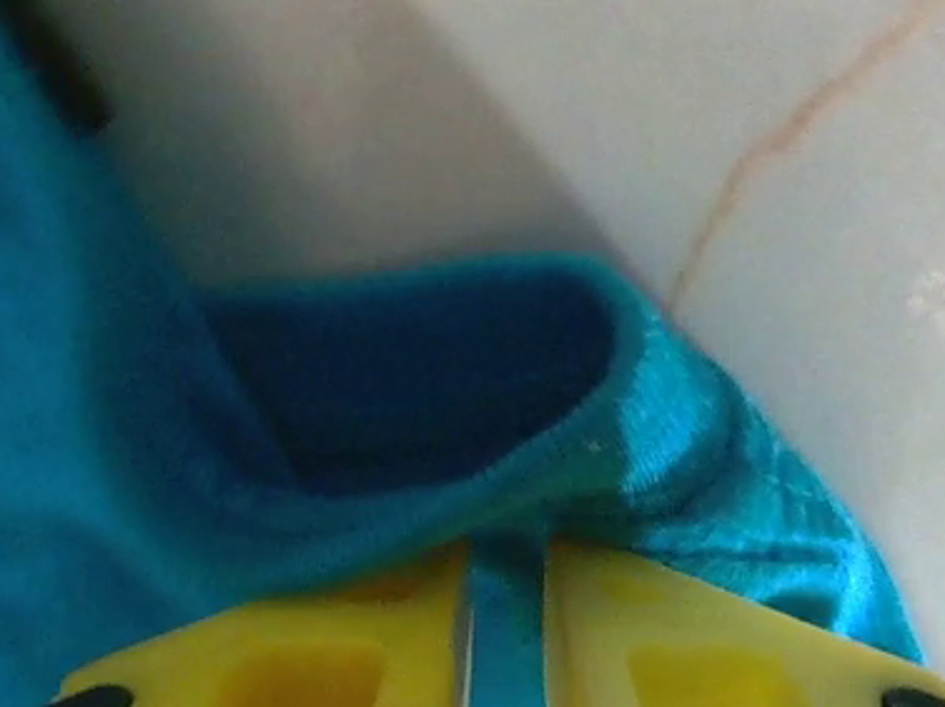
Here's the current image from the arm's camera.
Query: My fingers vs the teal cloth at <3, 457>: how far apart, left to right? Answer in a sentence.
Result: The lateral shift required before the jaws line up with the teal cloth at <3, 457> is 5.1 centimetres left.
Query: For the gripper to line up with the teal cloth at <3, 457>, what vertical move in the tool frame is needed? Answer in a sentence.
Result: In end-effector coordinates, the vertical delta from the gripper's pointing axis to the teal cloth at <3, 457> is 0.7 centimetres up.
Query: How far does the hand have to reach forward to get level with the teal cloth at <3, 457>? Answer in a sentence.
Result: Along where the gripper points, the separation between its tips and the teal cloth at <3, 457> is 0.9 centimetres.
